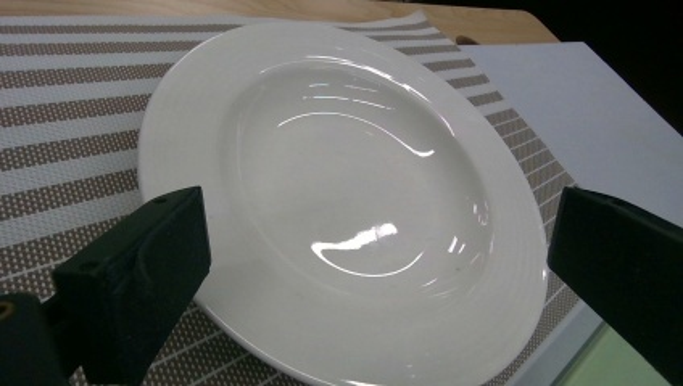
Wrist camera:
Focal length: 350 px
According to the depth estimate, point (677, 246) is 0.065 meters from the camera.
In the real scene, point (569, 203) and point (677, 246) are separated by 0.025 meters, point to point.
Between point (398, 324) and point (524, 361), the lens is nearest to point (398, 324).
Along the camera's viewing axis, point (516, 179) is 0.213 meters out.
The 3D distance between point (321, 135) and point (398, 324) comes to 0.113 meters.
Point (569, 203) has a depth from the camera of 0.088 meters.
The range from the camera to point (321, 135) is 0.207 meters.
